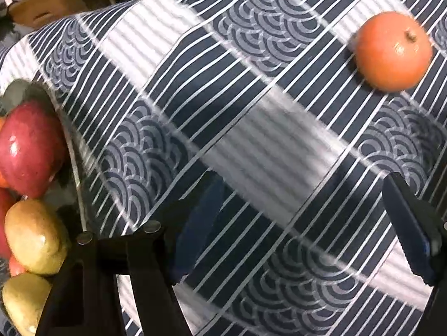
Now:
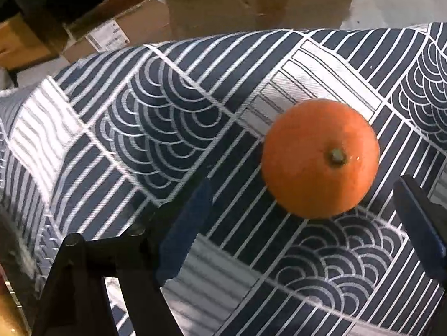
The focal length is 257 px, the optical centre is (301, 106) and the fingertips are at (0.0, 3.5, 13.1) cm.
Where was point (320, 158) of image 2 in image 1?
[401, 36]
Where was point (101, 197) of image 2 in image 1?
[213, 74]
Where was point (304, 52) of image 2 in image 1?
out of view
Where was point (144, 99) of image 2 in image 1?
[259, 8]
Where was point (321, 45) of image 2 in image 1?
out of view
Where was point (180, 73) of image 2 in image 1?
out of view
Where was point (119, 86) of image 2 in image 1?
out of view
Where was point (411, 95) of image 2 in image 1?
[444, 35]
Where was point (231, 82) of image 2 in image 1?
[326, 4]
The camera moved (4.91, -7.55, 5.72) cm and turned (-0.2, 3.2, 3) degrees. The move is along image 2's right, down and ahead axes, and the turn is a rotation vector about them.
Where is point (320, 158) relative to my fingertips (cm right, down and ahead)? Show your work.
In image 1: (401, 36)
Lens distortion: too large to triangulate
Depth ≈ 11.0 cm
Right of the camera = (x - centre x) × depth / focal length = (320 - 301) × 11.0 / 257 = 0.8 cm
Down from the camera = (y - centre y) × depth / focal length = (158 - 106) × 11.0 / 257 = 2.2 cm
From the fingertips = (right, down, depth) - fingertips = (0.8, 2.2, 11.0) - (0.0, 3.5, 13.1) = (0.8, -1.3, -2.1) cm
Between the fingers? maybe
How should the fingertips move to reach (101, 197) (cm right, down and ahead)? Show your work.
In image 1: (213, 74)
Lens distortion: too large to triangulate
Depth ≈ 11.4 cm
Right of the camera ≈ -12.2 cm
Down from the camera ≈ 5.5 cm
From the fingertips = (right, down, depth) - fingertips = (-12.2, 5.5, 11.4) - (0.0, 3.5, 13.1) = (-12.2, 2.0, -1.7) cm
Between the fingers? no
